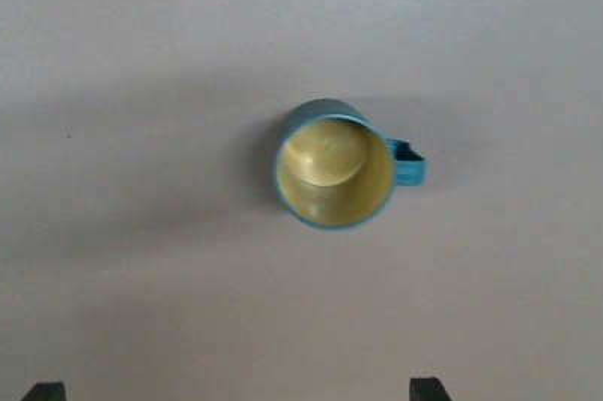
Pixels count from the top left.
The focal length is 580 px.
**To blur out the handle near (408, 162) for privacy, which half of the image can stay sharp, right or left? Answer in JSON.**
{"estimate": "left"}

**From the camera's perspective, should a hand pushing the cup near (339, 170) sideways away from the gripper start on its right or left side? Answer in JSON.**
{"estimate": "left"}

